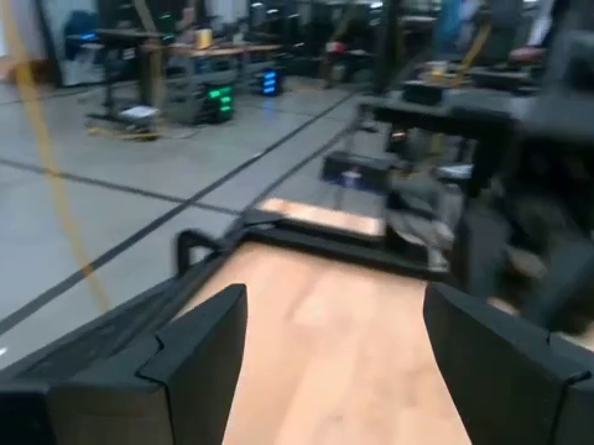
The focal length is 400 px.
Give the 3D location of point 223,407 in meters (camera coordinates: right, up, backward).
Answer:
(-0.016, -0.039, -0.084)

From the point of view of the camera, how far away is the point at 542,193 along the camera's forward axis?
22.4cm

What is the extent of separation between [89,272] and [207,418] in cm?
208.6

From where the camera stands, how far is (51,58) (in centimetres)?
515.0

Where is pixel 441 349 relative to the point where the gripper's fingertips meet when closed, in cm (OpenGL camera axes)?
(2.5, -1.0, 1.4)

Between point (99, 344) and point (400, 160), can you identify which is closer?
point (99, 344)

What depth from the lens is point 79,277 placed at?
1.883m

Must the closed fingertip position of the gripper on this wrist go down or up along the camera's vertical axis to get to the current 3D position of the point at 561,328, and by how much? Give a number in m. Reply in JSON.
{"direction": "down", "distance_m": 0.037}

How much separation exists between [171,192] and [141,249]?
796mm

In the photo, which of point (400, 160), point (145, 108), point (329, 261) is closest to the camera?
point (329, 261)

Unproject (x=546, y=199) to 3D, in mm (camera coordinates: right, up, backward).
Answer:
(139, 13, -222)

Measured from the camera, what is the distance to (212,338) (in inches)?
2.99

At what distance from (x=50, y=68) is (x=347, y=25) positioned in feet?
13.543

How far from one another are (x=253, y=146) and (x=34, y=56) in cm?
346.6

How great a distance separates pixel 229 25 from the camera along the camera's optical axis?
17.672 feet

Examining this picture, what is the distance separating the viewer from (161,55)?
4.227 m

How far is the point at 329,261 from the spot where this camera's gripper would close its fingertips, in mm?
482

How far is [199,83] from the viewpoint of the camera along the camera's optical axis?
4643 millimetres

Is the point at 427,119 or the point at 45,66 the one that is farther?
the point at 45,66

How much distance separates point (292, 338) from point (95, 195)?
8.740ft

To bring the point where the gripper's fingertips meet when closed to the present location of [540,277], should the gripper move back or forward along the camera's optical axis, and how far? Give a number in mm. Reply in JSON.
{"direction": "forward", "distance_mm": 89}

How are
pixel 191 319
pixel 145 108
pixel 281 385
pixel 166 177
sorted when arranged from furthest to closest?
pixel 145 108 > pixel 166 177 > pixel 281 385 > pixel 191 319

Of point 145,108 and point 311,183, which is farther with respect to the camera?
point 145,108

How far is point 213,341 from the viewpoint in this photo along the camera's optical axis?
77 millimetres

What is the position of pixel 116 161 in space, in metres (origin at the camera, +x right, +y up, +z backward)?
(-1.504, 0.510, -3.335)

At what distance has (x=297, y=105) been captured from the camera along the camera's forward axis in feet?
19.644

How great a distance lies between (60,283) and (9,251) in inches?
18.04
